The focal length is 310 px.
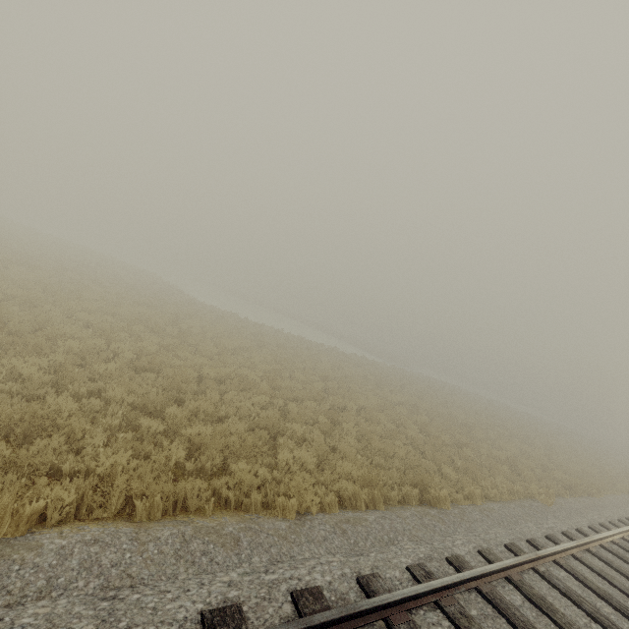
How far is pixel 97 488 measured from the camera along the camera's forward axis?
4664 mm

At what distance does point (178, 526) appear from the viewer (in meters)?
4.41

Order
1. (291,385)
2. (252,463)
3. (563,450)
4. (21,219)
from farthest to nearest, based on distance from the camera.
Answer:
1. (21,219)
2. (563,450)
3. (291,385)
4. (252,463)

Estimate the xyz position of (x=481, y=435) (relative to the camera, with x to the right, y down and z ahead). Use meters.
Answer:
(9.39, 6.84, 17.72)

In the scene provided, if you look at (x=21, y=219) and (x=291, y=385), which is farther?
(x=21, y=219)

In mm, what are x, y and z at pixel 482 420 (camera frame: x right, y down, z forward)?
(12313, 7763, 23109)

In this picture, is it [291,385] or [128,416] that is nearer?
[128,416]

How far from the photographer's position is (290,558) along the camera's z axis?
4469 mm

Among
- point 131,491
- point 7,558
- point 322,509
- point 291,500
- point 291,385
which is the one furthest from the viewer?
point 291,385

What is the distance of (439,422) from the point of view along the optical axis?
60.2 ft

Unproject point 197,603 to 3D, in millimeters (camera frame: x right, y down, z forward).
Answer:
(-1222, 3011, 3271)

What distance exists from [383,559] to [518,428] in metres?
26.7

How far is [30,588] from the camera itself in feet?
9.85

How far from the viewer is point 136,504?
457cm

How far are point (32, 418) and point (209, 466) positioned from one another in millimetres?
3147

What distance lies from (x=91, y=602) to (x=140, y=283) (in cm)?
2923

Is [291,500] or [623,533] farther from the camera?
[623,533]

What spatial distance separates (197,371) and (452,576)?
956 centimetres

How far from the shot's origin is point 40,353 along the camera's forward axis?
26.2 feet

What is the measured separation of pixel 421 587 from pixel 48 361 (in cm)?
985
